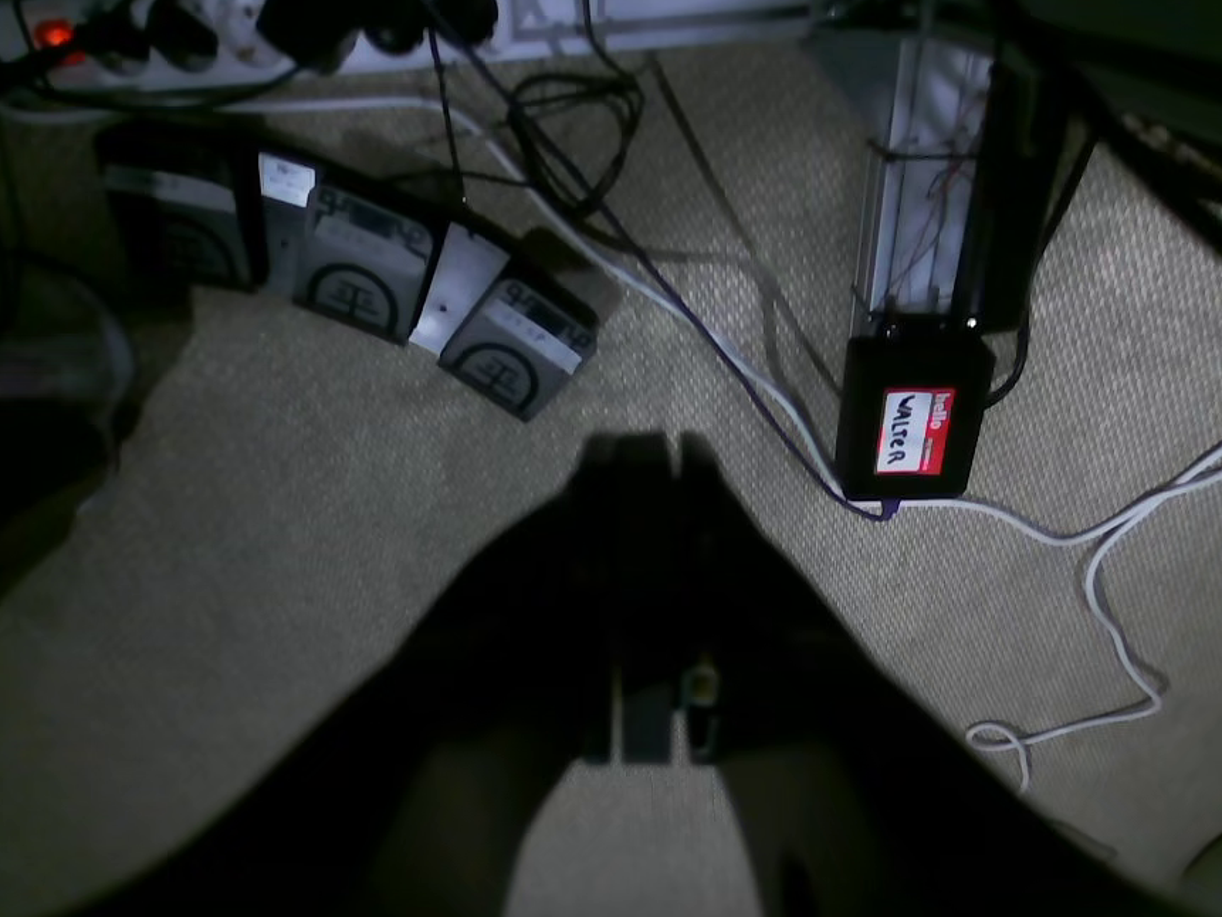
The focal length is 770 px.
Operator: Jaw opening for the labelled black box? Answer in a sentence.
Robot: I'd say 10.3 centimetres.
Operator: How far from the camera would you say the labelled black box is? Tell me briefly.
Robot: Somewhere near 57.8 centimetres.
